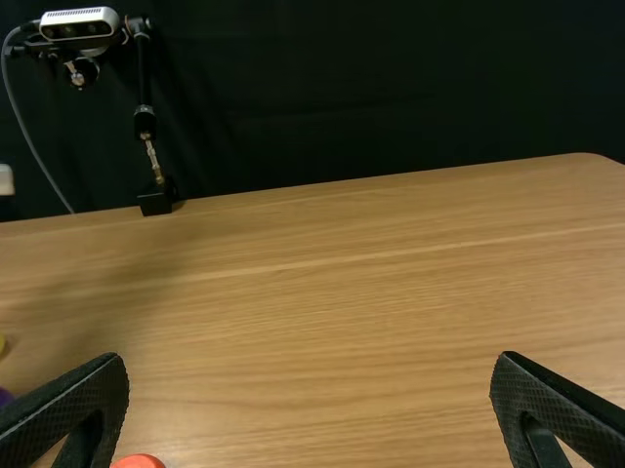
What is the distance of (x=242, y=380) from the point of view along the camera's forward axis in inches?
11.55

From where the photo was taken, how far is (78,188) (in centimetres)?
72.0

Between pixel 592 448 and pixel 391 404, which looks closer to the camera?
pixel 592 448

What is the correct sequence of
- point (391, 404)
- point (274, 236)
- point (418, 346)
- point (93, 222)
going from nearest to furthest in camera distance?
point (391, 404), point (418, 346), point (274, 236), point (93, 222)

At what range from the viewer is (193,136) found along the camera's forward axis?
2.256 feet

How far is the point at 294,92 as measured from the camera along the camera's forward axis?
65.2cm

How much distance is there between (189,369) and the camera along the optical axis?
310 mm

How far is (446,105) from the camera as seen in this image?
666 millimetres

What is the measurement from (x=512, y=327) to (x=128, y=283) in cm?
39.2

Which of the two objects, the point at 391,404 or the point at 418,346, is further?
the point at 418,346

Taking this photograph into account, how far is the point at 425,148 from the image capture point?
703 mm

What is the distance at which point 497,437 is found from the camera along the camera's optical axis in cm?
23.2

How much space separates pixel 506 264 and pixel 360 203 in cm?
21.7

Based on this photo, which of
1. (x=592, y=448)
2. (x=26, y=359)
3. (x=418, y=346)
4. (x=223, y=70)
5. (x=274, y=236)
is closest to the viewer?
(x=592, y=448)

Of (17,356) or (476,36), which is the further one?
(476,36)

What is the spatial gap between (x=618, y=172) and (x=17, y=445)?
694mm

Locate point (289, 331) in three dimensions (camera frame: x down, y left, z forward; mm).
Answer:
(85, 15, 334)

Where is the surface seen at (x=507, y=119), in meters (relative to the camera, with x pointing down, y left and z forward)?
(-0.211, -0.363, 0.679)

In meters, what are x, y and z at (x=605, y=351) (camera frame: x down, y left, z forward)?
(0.086, -0.221, 0.276)

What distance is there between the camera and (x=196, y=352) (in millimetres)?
324

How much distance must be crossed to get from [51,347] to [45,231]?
1.002 feet

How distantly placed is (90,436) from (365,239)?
15.39 inches

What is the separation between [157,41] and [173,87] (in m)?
0.07
